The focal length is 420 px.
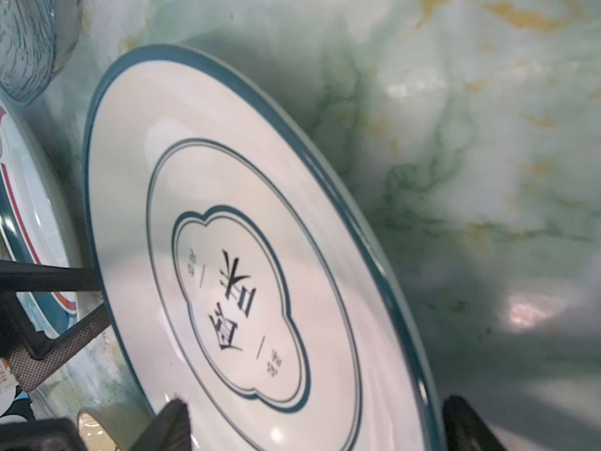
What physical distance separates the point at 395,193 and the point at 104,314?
0.19 m

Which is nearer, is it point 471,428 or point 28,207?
point 471,428

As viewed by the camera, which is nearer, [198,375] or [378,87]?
[378,87]

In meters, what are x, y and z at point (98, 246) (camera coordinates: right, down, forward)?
(-0.092, 0.008, 0.192)

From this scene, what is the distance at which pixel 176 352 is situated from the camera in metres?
0.18

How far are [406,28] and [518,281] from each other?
0.05m

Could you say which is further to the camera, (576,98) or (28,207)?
(28,207)

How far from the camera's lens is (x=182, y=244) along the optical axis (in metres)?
0.16

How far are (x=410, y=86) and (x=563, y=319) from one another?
51 mm

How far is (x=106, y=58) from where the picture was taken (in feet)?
0.54

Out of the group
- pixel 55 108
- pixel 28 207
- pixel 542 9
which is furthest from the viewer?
pixel 28 207

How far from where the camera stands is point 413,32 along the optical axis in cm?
8.0

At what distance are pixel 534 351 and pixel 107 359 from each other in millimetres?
274

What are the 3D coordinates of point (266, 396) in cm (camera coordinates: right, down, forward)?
(-1.1, 5.4, 14.9)

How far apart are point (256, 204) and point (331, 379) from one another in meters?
0.05

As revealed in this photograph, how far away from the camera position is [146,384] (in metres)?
0.20

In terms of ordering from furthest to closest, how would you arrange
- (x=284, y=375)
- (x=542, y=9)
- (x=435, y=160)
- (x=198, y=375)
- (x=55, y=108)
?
(x=55, y=108)
(x=198, y=375)
(x=284, y=375)
(x=435, y=160)
(x=542, y=9)

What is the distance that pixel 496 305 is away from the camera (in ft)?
0.29

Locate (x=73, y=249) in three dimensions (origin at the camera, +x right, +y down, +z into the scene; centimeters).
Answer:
(-13.1, 1.2, 24.3)

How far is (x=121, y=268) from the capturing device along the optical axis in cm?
18.9

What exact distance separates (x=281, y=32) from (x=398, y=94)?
0.116 ft

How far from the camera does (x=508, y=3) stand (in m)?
0.07

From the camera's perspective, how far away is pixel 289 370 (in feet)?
0.44
